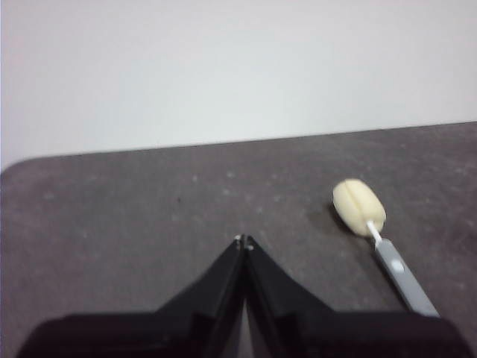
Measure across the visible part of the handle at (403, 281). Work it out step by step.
Physical size ≈ 1.9 cm
Edges: (396, 286), (413, 276)
Size in pixels = sqrt((413 - 396)^2 + (286 - 276)^2) = 20 px
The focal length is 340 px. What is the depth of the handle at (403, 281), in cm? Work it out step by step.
Depth = focal length * physical size / size in pixels = 340 * 1.9 / 20 = 32.3 cm
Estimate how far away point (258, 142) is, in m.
0.788
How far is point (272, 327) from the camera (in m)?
0.076
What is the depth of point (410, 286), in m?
0.323
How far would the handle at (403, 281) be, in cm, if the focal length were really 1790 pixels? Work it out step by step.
Depth = focal length * physical size / size in pixels = 1790 * 1.9 / 20 = 170.1 cm
